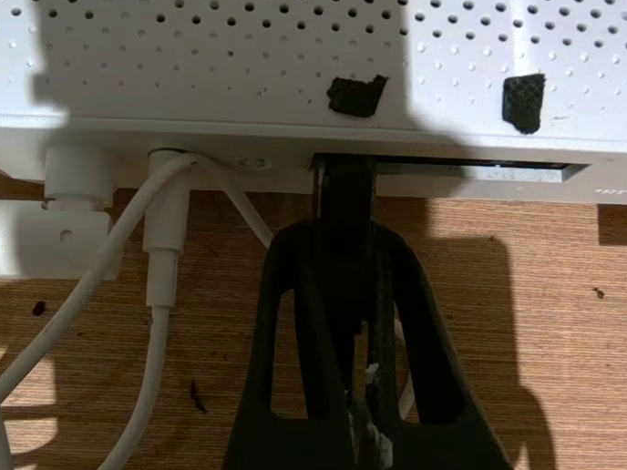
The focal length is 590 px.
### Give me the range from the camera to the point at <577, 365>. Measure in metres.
0.147 m

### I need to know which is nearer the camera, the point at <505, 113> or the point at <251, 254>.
the point at <505, 113>

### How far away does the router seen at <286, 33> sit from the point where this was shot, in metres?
0.100 m

